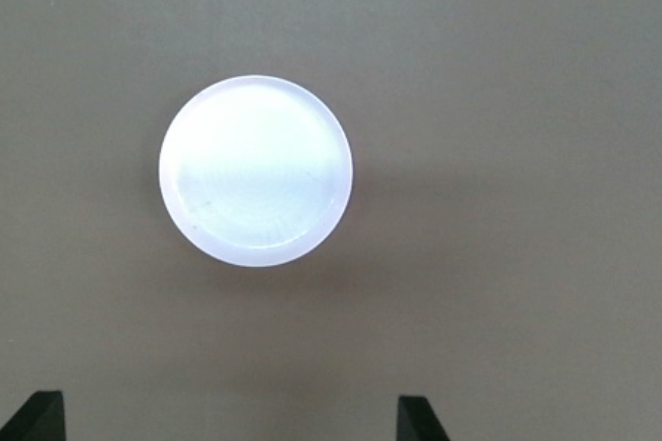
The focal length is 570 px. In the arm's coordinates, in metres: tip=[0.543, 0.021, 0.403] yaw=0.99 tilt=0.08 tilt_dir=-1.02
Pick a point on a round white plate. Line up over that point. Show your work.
Round white plate: at (255, 172)
Spot straight below the gripper: (271, 188)
Error right in the picture ≈ -0.015 m
Error up in the picture ≈ 0.015 m
Picture right, in the arm's axes = (cos(yaw), sin(yaw)) = (cos(0.99), sin(0.99)) = (0.549, 0.836)
Picture up, in the arm's axes = (-sin(yaw), cos(yaw)) = (-0.836, 0.549)
Move = error right × picture right + error up × picture up = -0.015 × (0.549, 0.836) + 0.015 × (-0.836, 0.549) = (-0.021, -0.004) m
Target = tip + move = (0.543, 0.021) + (-0.021, -0.004) = (0.522, 0.017) m
Length of the move = √((-0.021)² + (-0.004)²) = 0.021 m
Already lined up (within 0.02 m)? 0.021 ≥ 0.02, so no
